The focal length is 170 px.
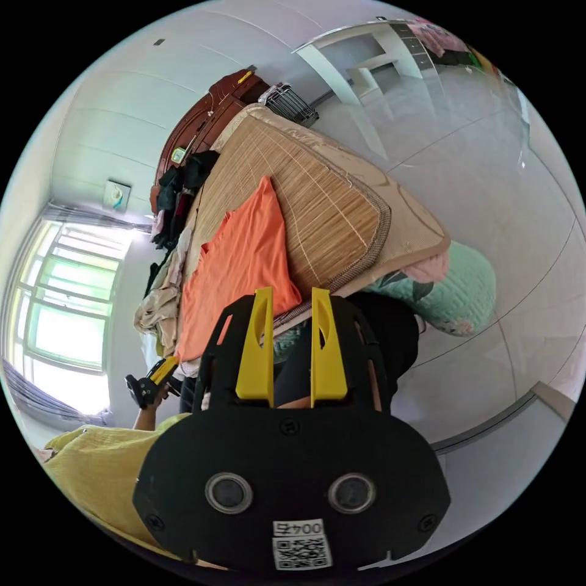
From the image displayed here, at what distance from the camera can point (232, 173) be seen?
0.63m

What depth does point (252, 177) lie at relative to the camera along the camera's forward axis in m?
0.46

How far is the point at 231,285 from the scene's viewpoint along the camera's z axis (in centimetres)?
33.2

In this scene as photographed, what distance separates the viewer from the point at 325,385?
6.2cm

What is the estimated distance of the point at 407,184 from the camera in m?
0.61

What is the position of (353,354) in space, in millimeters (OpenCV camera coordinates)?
(27, 26, 73)

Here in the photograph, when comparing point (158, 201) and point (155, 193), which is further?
point (155, 193)

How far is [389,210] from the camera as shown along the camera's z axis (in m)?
0.14

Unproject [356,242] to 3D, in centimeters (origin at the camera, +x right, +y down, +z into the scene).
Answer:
(6.4, -5.5, 16.2)

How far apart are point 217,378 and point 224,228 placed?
20.65 inches

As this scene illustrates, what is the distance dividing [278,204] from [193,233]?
826 millimetres

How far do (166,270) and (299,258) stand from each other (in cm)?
93.4

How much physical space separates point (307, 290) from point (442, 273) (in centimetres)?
16.3

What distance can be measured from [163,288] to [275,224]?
82.3cm

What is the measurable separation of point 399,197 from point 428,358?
664mm

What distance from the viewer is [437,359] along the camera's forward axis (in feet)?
1.67

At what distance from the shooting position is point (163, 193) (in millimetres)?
1216

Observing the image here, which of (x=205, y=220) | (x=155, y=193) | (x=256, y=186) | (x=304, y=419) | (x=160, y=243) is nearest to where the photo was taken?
(x=304, y=419)

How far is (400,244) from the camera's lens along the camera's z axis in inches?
5.94

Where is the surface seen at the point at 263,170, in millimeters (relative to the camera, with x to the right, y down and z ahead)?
(-89, -366, 411)

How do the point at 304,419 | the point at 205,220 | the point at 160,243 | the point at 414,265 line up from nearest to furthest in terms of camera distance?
1. the point at 304,419
2. the point at 414,265
3. the point at 205,220
4. the point at 160,243

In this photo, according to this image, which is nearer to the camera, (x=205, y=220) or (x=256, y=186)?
(x=256, y=186)

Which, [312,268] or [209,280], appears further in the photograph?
[209,280]
